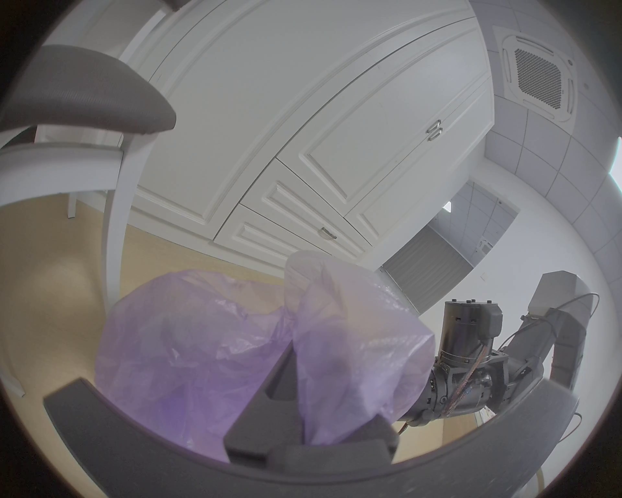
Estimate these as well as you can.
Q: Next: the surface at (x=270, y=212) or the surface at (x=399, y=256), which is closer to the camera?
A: The surface at (x=270, y=212).
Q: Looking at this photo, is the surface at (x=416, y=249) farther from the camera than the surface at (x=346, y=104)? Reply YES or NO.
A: YES.
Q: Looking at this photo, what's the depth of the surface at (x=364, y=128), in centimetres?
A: Around 47.0 centimetres.
